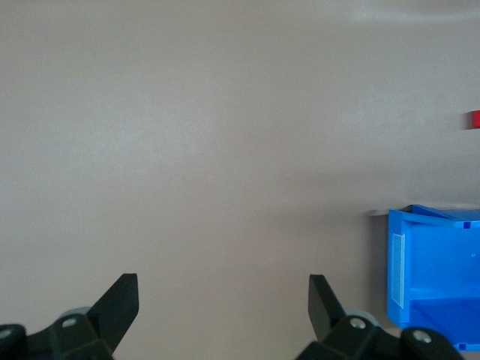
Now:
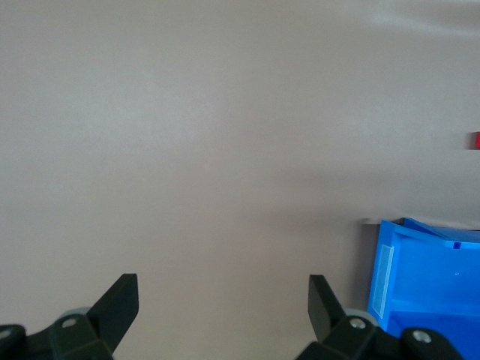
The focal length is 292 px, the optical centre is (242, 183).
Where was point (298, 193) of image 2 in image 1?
[303, 193]
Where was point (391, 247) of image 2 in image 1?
[402, 235]
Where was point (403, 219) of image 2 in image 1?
[410, 206]
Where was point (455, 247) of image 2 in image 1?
[465, 226]
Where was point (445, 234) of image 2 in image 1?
[455, 215]
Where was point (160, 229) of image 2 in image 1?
[172, 245]
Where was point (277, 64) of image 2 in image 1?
[266, 71]
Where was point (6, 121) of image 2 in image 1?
[15, 157]
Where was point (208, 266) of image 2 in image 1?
[224, 276]
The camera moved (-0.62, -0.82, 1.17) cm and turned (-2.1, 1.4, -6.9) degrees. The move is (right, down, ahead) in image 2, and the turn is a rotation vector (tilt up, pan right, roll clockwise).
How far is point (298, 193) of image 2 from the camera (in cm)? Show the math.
Same point in image 1: (303, 193)
Lens distortion: small
Without the rotation = (303, 193) rotated by (2.1, -1.4, 6.9) degrees = (295, 189)
Disparity in y = 189 - 193 = -4 px, too small to triangulate
Depth ≈ 62.6 cm
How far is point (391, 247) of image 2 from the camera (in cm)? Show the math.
Same point in image 1: (402, 235)
Lens distortion: small
Without the rotation = (402, 235) rotated by (2.1, -1.4, 6.9) degrees = (385, 241)
Disparity in x = 385 - 391 = -6 px, too small to triangulate
Depth ≈ 57.8 cm
